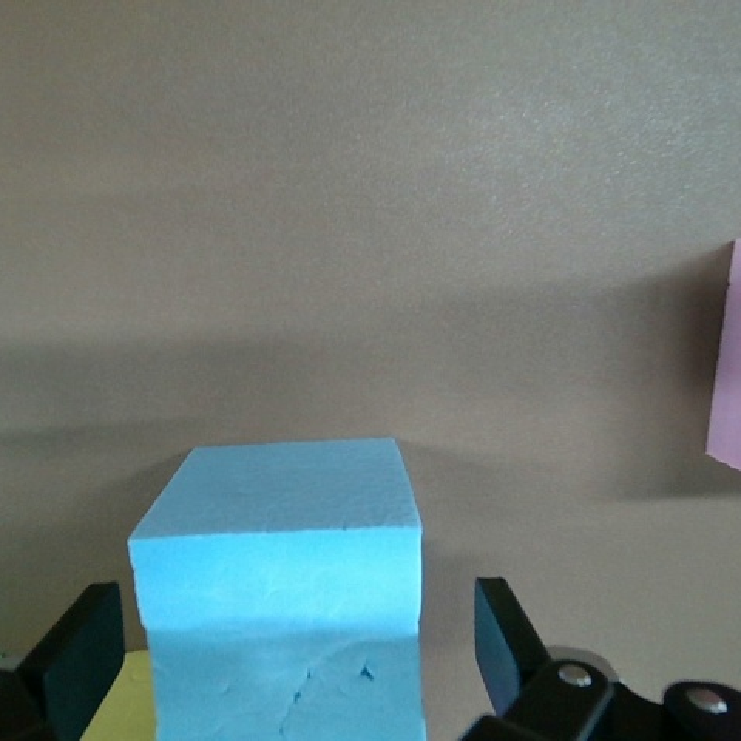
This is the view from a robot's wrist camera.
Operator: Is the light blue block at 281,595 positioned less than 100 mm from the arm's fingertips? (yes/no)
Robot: yes
